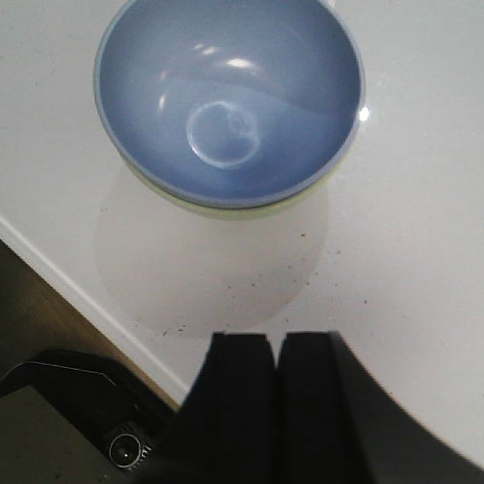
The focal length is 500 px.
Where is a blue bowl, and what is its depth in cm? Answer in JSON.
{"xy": [227, 98], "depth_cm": 32.0}
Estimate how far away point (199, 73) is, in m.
0.313
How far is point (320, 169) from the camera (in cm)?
24.7
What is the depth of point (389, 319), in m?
0.291
